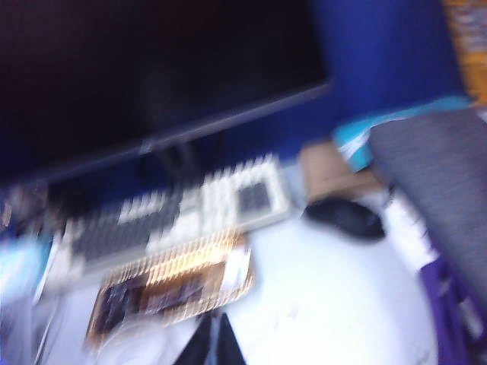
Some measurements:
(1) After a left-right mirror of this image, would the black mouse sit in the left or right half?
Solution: Left
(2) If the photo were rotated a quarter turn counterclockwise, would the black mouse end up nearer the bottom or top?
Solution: Top
